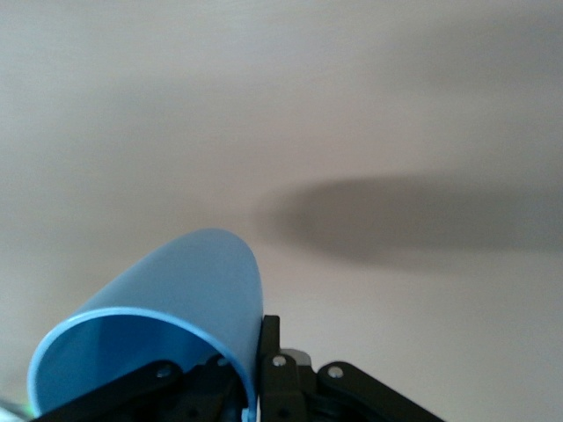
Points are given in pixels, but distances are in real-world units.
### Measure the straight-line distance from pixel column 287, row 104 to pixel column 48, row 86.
0.205 m or so.

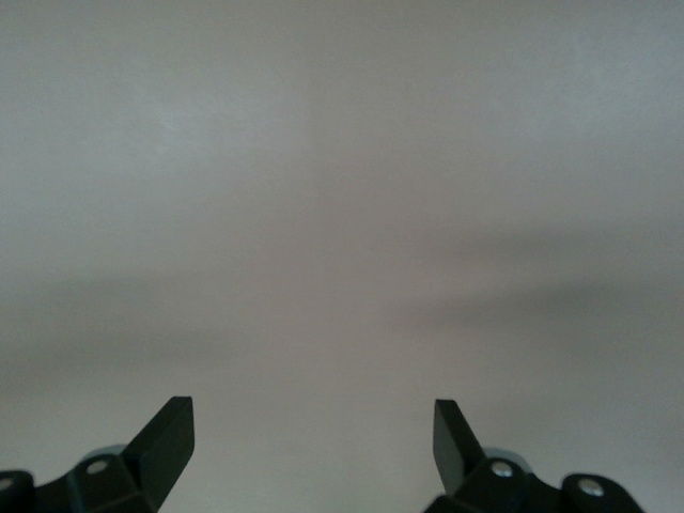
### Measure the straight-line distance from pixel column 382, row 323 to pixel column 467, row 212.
0.171 m or so.

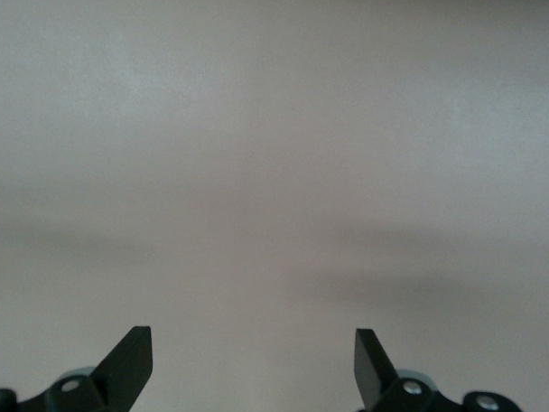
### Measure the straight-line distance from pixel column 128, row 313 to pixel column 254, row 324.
0.203 m or so.

